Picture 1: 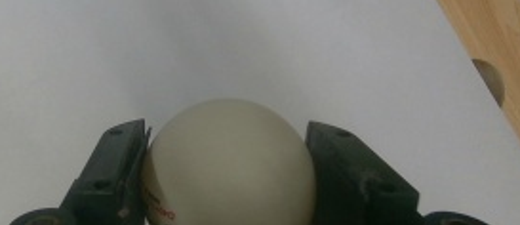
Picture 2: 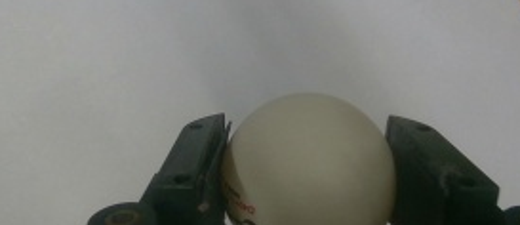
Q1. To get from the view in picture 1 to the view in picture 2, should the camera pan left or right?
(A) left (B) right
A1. (A) left

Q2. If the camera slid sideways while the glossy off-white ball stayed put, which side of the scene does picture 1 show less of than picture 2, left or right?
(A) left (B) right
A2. (A) left

